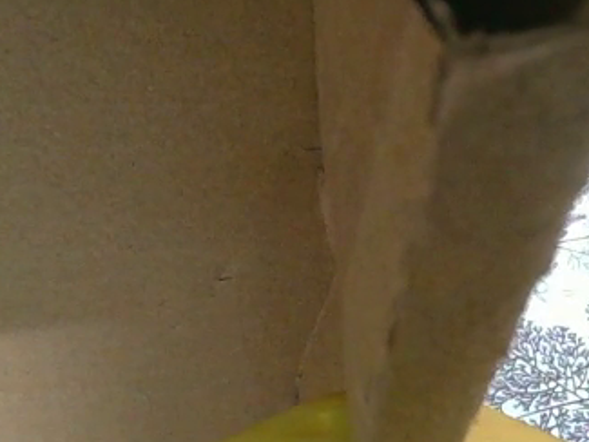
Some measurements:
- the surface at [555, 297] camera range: 10 in
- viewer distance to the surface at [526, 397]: 9 in
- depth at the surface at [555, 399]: 9 in
